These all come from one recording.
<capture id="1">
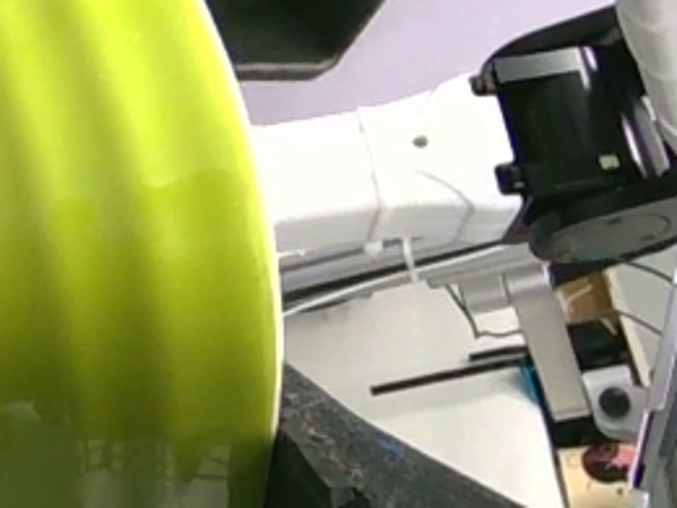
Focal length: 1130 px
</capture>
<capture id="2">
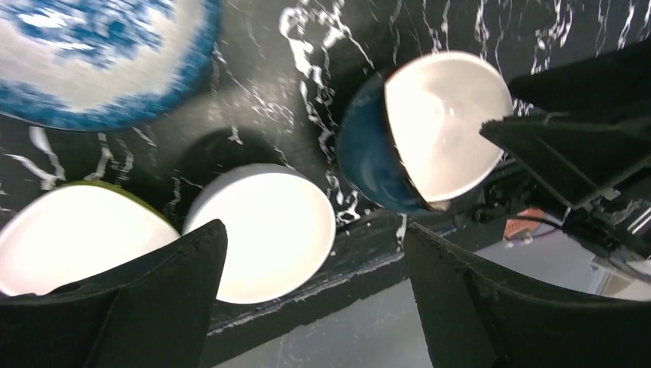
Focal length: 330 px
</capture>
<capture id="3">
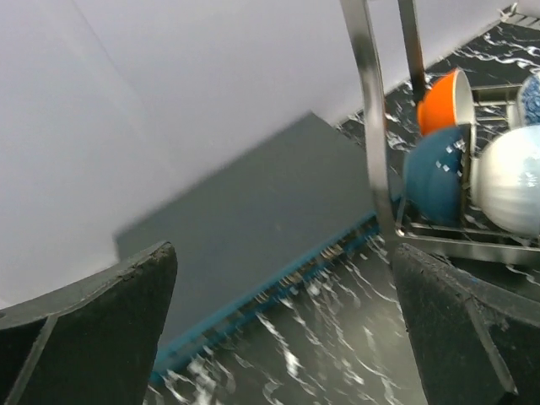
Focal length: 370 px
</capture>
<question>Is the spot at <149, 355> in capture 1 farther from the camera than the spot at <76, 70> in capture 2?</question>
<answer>nope</answer>
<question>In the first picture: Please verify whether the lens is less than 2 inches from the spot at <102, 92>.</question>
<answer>nope</answer>
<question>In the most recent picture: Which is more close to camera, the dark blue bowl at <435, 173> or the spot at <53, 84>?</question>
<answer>the dark blue bowl at <435, 173></answer>
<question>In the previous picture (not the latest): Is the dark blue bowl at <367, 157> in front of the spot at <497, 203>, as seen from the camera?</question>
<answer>yep</answer>
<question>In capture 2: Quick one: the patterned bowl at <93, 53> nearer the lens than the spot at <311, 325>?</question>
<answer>yep</answer>
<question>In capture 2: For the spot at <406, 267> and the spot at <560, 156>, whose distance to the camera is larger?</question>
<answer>the spot at <406, 267></answer>
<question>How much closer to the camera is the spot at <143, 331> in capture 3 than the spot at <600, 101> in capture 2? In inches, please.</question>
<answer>4.5 inches</answer>
